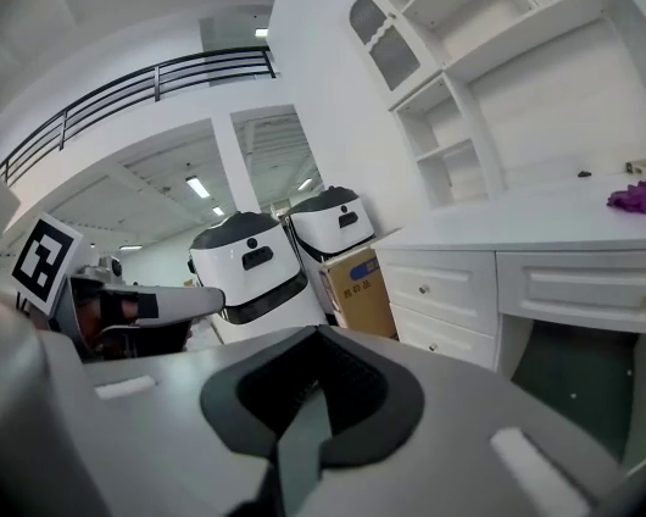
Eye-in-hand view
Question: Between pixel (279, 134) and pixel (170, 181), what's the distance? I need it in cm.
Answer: 216.6 cm

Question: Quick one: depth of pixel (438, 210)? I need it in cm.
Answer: 72.0 cm

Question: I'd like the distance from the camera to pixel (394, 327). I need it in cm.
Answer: 101.8 cm

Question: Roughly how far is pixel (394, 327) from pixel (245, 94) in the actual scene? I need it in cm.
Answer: 262.2 cm

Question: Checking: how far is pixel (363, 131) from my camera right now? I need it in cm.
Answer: 110.0 cm

